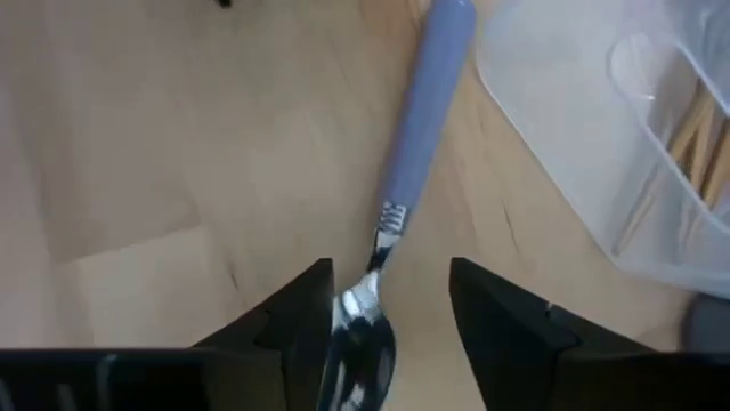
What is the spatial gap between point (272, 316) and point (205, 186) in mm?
73

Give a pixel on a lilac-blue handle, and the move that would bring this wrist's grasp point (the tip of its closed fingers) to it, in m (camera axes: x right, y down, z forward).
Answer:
(428, 114), offset (0.013, -0.052, 0.024)

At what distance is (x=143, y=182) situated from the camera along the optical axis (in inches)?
4.81

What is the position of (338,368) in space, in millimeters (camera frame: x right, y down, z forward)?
(-8, 53, 123)

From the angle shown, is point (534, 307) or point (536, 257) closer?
point (534, 307)

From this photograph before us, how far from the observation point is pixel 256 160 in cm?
12.8

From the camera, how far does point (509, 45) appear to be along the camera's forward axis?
146mm

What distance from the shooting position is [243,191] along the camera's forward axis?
12.7cm

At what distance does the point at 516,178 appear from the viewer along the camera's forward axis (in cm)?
14.2

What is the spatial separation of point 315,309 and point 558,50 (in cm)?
14.3

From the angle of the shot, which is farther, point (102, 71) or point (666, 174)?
point (666, 174)

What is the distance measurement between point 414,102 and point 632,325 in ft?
0.40

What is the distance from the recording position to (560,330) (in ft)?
0.21

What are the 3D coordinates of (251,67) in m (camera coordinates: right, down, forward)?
(-0.039, -0.049, 0.131)

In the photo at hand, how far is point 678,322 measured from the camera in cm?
14.6

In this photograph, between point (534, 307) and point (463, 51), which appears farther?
point (463, 51)

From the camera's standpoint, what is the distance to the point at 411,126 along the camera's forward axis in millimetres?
133

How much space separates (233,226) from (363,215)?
45 millimetres
